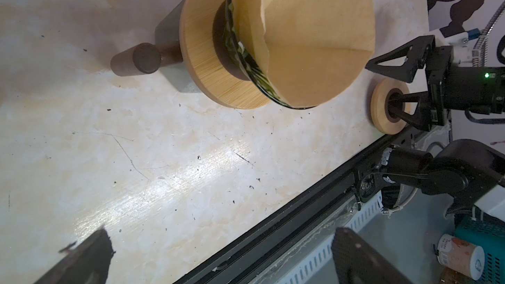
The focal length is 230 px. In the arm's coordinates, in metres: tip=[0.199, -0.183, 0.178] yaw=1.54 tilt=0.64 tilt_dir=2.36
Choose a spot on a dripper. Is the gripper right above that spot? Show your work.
Dripper: at (262, 79)
Spot straight below the gripper: (144, 161)
Gap right in the picture ≈ 0.028 m
Gap up in the picture ≈ 0.066 m
Picture right, in the arm's axes = (cos(yaw), sin(yaw)) = (cos(1.54), sin(1.54)) = (0.031, 1.000)
Picture up, in the arm's axes = (-sin(yaw), cos(yaw)) = (-1.000, 0.031)
Move = gap right × picture right + gap up × picture up = 0.028 × (0.031, 1.000) + 0.066 × (-1.000, 0.031) = (-0.065, 0.030) m
Target = tip + move = (0.199, -0.183) + (-0.065, 0.030) = (0.134, -0.153) m
Distance to move = √((-0.065)² + 0.030²) = 0.072 m
Lined up (within 0.02 m)? 0.072 ≥ 0.02, so no
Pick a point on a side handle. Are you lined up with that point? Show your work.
Side handle: at (136, 58)
Spot straight below the gripper: (144, 161)
Gap right in the picture ≈ -0.021 m
Gap up in the picture ≈ 0.082 m
Picture right, in the arm's axes = (cos(yaw), sin(yaw)) = (cos(1.54), sin(1.54)) = (0.031, 1.000)
Picture up, in the arm's axes = (-sin(yaw), cos(yaw)) = (-1.000, 0.031)
Move = gap right × picture right + gap up × picture up = -0.021 × (0.031, 1.000) + 0.082 × (-1.000, 0.031) = (-0.083, -0.018) m
Target = tip + move = (0.199, -0.183) + (-0.083, -0.018) = (0.116, -0.201) m
Distance to move = √((-0.083)² + (-0.018)²) = 0.085 m
Lined up (within 0.02 m)? 0.085 ≥ 0.02, so no
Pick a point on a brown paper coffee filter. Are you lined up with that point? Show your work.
Brown paper coffee filter: at (309, 21)
Spot straight below the gripper: (144, 161)
Gap right in the picture ≈ 0.086 m
Gap up in the picture ≈ 0.108 m
Picture right, in the arm's axes = (cos(yaw), sin(yaw)) = (cos(1.54), sin(1.54)) = (0.031, 1.000)
Picture up, in the arm's axes = (-sin(yaw), cos(yaw)) = (-1.000, 0.031)
Move = gap right × picture right + gap up × picture up = 0.086 × (0.031, 1.000) + 0.108 × (-1.000, 0.031) = (-0.105, 0.089) m
Target = tip + move = (0.199, -0.183) + (-0.105, 0.089) = (0.094, -0.094) m
Distance to move = √((-0.105)² + 0.089²) = 0.138 m
Lined up (within 0.02 m)? 0.138 ≥ 0.02, so no
